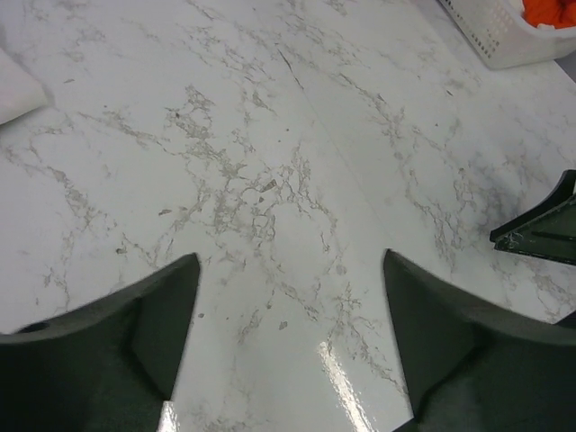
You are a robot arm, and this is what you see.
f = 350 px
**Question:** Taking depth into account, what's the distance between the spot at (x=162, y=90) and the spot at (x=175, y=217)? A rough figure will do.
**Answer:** Roughly 0.19 m.

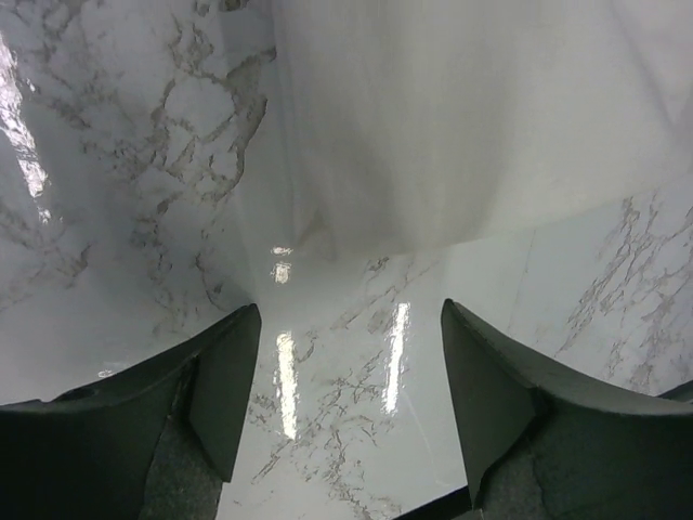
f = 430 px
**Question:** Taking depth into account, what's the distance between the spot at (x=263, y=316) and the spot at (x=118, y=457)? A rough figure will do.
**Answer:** Roughly 0.09 m.

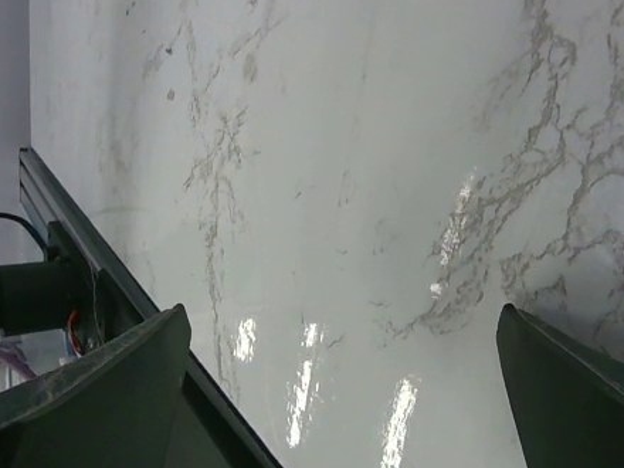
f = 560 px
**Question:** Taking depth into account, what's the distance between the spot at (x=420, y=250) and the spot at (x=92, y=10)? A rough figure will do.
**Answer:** Roughly 0.38 m.

